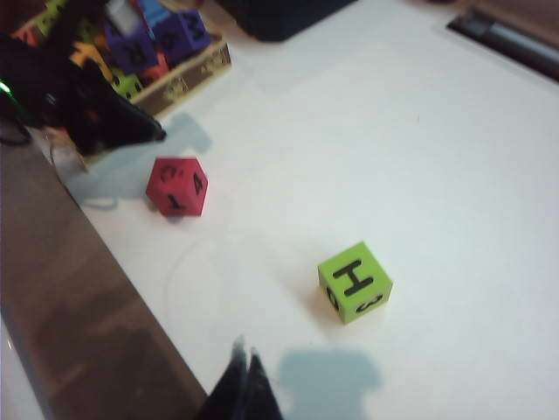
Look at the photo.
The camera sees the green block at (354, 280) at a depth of 36.8 centimeters.
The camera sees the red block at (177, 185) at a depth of 44.7 centimeters.
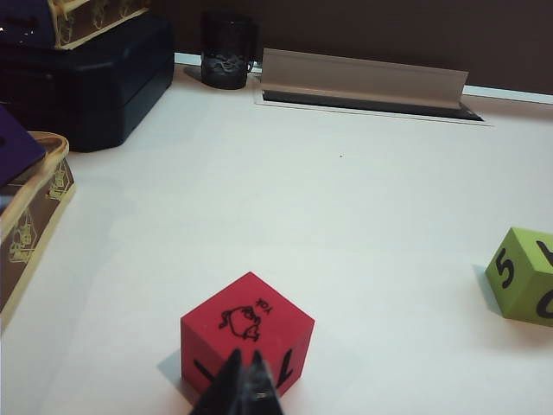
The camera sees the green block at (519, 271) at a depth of 28.8 centimeters.
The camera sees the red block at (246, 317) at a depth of 20.2 centimeters.
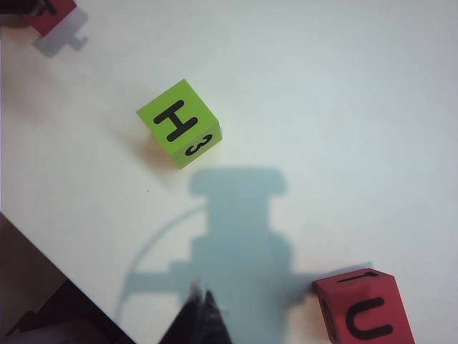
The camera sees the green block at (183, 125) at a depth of 27.5 centimeters.
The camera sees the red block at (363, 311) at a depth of 23.5 centimeters.
